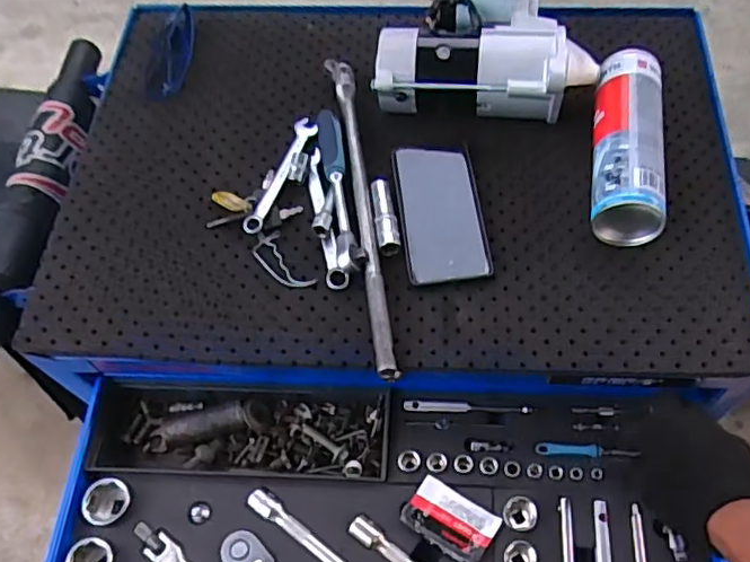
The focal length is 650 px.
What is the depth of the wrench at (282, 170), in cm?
67.0
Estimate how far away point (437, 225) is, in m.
0.64
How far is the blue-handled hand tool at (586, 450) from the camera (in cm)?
61.3
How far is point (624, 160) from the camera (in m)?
0.61
